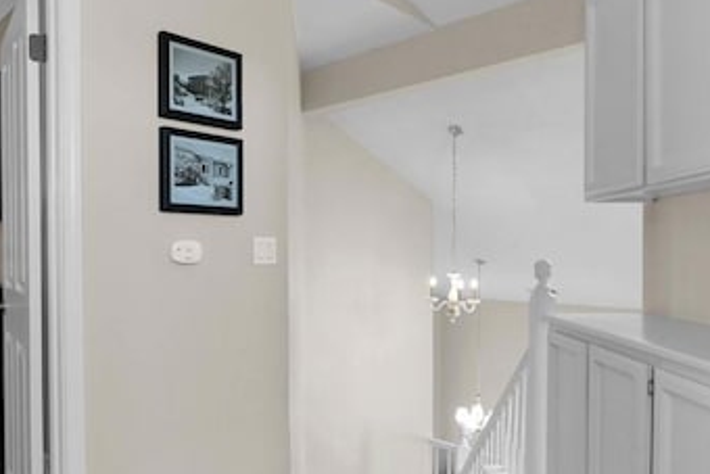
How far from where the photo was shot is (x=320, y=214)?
5.56m

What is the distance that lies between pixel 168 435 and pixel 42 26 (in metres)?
1.52

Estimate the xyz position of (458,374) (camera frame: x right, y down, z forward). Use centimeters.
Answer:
(141, 192, 851)

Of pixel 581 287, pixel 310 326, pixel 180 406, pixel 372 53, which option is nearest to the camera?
pixel 180 406

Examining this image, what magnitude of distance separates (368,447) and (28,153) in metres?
4.76

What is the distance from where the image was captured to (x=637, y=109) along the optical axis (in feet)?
7.37

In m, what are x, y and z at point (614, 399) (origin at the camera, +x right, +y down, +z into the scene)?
(0.86, 0.54, 2.05)

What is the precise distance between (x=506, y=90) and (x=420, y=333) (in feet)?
11.0

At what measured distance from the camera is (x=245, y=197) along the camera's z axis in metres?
2.61

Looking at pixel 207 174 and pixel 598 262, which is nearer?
pixel 207 174

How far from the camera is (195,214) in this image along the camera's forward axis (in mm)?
2408

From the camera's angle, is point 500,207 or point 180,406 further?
point 500,207

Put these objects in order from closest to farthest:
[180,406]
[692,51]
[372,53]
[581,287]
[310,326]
[692,51]
[180,406]
[372,53]
[310,326]
[581,287]

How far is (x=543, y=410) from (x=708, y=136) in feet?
4.71

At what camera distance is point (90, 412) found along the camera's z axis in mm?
2064

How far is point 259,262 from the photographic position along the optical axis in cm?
268

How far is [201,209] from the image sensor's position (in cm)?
242

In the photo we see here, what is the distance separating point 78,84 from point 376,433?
4897 millimetres

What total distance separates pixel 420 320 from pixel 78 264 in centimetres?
516

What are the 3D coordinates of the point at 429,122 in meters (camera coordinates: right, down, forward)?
(0.59, -0.93, 5.09)

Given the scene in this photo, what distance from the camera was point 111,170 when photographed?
7.05 feet

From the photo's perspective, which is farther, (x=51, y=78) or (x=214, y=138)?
(x=214, y=138)

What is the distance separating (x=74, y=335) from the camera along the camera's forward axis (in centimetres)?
201
